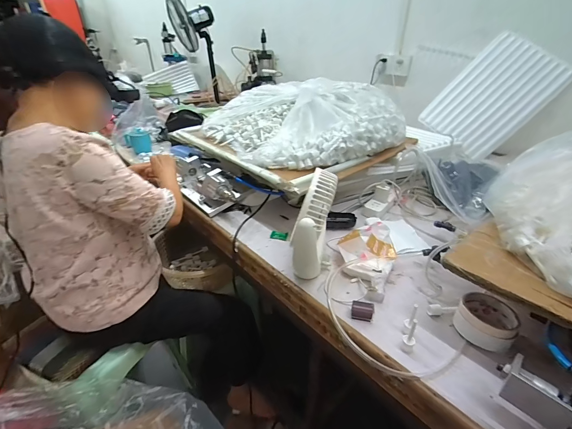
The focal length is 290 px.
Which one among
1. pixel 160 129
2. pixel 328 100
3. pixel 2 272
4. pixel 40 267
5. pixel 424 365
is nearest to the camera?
pixel 424 365

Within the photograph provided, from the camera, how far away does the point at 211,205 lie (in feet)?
2.782

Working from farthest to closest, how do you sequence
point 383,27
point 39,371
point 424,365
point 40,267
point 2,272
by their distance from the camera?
point 383,27, point 2,272, point 39,371, point 40,267, point 424,365

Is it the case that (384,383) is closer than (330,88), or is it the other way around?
(384,383)

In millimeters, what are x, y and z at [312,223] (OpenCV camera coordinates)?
(47, 15, 510)

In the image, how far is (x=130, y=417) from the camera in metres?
0.609

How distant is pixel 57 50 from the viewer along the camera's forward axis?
0.632 m

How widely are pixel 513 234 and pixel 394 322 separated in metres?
0.247

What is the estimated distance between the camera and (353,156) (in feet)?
2.839

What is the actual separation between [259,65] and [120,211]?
5.196 ft

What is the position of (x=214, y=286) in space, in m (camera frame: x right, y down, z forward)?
(-0.230, 0.232, 0.947)

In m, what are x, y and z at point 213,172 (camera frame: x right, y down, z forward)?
(-0.210, -0.121, 0.854)

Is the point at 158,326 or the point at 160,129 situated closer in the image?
the point at 158,326

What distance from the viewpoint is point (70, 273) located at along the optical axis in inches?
25.38

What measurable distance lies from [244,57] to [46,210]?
1.952 m

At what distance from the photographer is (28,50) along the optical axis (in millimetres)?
597

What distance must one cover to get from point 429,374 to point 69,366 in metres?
0.806

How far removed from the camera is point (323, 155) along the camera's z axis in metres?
0.797

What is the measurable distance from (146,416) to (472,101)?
4.955 ft

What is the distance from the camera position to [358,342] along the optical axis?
1.587 ft

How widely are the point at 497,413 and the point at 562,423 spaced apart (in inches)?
3.42

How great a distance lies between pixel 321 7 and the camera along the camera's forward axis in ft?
6.273

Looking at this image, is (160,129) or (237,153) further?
(160,129)
